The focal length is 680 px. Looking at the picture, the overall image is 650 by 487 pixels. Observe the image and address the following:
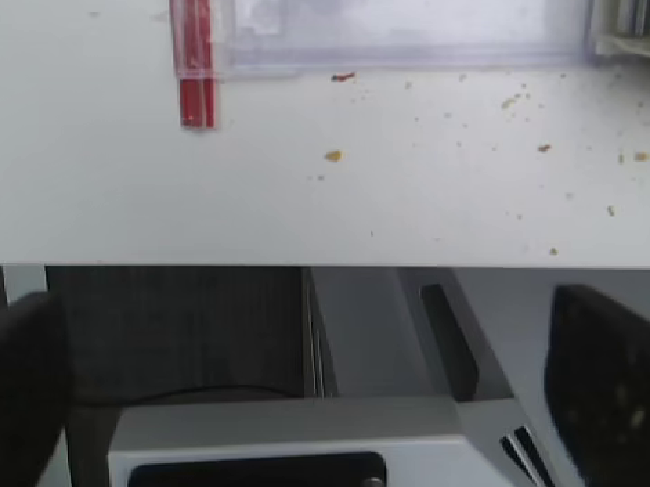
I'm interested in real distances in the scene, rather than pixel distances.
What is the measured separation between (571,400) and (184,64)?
0.14 metres

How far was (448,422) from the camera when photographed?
0.23 meters

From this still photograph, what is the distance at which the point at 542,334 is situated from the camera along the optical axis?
50.0 centimetres

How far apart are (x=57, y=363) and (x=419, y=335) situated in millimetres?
542

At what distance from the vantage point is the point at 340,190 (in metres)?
0.22

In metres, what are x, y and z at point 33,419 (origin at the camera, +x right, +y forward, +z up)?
(-0.045, 0.108, -0.027)

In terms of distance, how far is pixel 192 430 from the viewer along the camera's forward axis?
22.9cm

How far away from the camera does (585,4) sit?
19.6cm

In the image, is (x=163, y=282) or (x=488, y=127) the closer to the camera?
(x=488, y=127)

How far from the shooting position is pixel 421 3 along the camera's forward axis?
0.638 ft

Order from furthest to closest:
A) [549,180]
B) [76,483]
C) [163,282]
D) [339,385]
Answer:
[76,483]
[163,282]
[339,385]
[549,180]

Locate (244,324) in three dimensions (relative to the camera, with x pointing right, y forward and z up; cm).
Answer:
(-12.3, 104.5, -12.2)

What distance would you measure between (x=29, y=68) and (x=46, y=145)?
0.96 inches

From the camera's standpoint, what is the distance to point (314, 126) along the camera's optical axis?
0.686ft

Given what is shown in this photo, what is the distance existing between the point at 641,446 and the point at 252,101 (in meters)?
0.14

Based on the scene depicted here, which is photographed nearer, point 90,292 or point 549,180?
point 549,180

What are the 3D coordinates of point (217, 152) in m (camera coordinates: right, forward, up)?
(-0.034, 0.211, 0.029)

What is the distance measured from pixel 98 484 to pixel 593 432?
119.1 cm

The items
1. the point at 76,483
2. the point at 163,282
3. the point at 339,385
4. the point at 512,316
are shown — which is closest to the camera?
the point at 512,316

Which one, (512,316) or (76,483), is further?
(76,483)

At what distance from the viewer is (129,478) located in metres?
0.22

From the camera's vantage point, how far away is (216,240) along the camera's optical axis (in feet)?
0.73
